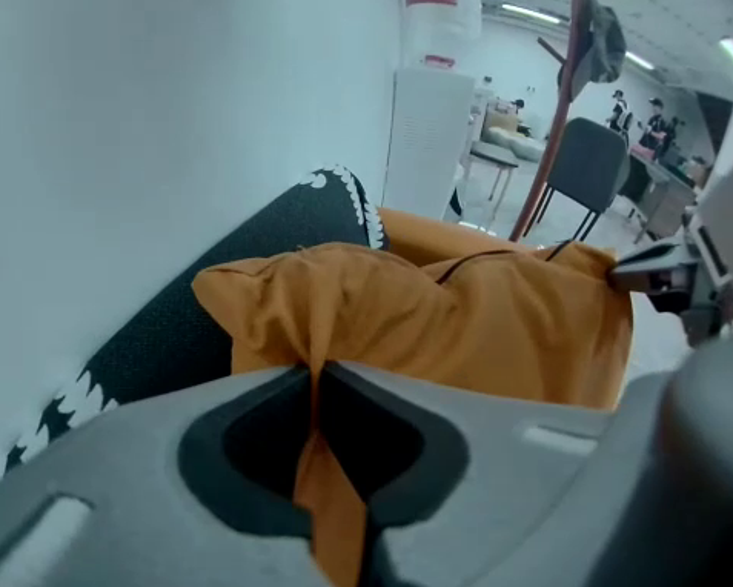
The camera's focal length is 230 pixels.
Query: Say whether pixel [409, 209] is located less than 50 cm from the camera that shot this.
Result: No
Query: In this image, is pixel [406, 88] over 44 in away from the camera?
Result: No
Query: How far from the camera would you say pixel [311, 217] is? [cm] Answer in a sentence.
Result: From the viewpoint of this photo, pixel [311, 217] is 29.6 cm away.
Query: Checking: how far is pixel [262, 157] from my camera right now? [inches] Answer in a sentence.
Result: The distance from the camera to pixel [262, 157] is 8.9 in.
